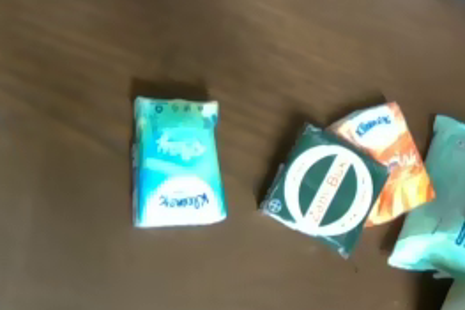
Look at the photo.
Toward the dark packet seen at 326,188, the orange packet seen at 393,156 needs a camera-frame move of 5.1 cm to the left, 1.9 cm down and 3.1 cm back.
Which way the tissue pack moves to reach the orange packet seen at 393,156, left or right in the image: right.
From the camera's view, relative to the green pouch, the orange packet seen at 393,156 is on the left.
